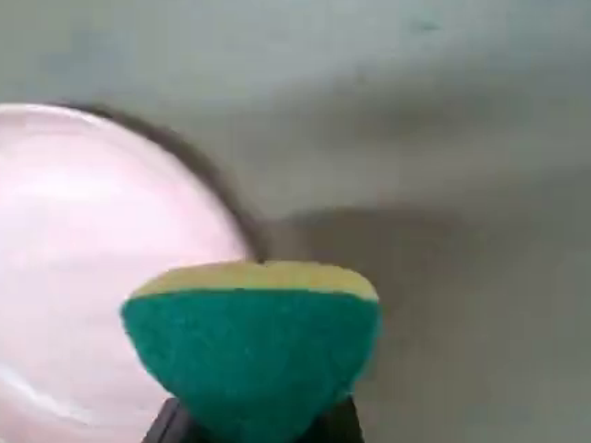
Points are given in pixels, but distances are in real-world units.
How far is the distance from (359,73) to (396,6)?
2.9 cm

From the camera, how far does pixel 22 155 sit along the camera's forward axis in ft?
0.839

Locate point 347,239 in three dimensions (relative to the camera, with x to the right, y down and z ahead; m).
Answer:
(0.025, 0.009, 0.251)

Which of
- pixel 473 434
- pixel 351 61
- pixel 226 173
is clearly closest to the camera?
pixel 351 61

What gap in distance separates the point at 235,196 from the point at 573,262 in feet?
0.520

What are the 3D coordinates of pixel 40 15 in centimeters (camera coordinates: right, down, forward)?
(-11.4, -9.2, 24.1)

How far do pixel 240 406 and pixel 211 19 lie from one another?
0.561 feet

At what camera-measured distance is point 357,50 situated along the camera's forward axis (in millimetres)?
227

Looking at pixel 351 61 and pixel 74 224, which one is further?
pixel 74 224

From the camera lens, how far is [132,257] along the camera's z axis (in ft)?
0.867

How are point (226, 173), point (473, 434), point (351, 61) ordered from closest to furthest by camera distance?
1. point (351, 61)
2. point (226, 173)
3. point (473, 434)

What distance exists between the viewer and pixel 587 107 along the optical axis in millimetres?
220

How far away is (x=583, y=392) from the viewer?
0.844 feet

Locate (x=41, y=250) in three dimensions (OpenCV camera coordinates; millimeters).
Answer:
(-131, 15, 271)

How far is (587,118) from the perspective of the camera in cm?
22.2

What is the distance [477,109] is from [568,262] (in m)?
0.082

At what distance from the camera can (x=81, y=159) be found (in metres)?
0.252

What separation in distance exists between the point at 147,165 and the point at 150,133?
0.017 metres

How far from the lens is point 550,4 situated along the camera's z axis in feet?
0.695

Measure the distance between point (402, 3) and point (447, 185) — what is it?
7.8cm

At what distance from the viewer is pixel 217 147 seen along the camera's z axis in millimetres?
247

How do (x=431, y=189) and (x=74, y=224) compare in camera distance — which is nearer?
(x=431, y=189)
